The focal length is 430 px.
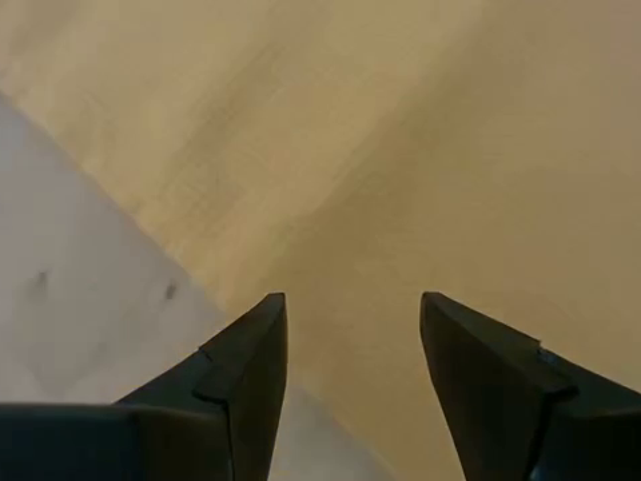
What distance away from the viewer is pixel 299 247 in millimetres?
139

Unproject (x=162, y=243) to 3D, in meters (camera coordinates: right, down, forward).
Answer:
(-0.054, 0.001, 0.147)

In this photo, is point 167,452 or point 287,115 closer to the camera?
point 167,452

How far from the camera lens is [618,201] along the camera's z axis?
0.128 m

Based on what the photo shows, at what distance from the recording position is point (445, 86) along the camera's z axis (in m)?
0.143

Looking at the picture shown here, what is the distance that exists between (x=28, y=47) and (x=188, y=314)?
0.132 m

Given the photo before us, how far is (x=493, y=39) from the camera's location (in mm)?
145

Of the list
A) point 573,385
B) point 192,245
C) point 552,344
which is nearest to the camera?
point 573,385

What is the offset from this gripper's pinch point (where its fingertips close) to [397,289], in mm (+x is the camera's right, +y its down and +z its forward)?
(15, -5, 22)

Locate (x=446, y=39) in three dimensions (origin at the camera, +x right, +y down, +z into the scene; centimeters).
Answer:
(4.3, -6.8, 14.7)

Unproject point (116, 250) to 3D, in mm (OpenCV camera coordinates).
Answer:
(-71, 3, 149)

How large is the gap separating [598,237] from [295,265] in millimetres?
90

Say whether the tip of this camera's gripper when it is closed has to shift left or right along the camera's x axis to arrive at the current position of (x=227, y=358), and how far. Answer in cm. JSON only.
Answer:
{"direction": "left", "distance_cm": 2.4}

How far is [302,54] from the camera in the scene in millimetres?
154

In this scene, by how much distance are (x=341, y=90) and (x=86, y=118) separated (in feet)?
0.318

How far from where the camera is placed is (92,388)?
0.140 meters

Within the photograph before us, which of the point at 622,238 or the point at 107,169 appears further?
the point at 107,169

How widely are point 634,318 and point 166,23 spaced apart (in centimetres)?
18.7

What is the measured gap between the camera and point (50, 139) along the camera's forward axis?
0.534ft

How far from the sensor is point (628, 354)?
119 mm

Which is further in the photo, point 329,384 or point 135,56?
point 135,56

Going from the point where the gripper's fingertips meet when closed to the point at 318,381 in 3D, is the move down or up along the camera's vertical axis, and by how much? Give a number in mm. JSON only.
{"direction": "down", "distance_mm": 22}

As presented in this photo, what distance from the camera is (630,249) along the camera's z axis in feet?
0.409

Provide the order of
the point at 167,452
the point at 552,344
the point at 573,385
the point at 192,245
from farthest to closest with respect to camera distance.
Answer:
the point at 192,245
the point at 552,344
the point at 573,385
the point at 167,452

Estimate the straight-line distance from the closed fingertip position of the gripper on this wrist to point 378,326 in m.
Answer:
0.023

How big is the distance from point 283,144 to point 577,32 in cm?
10.3

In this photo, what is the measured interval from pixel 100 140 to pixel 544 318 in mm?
161
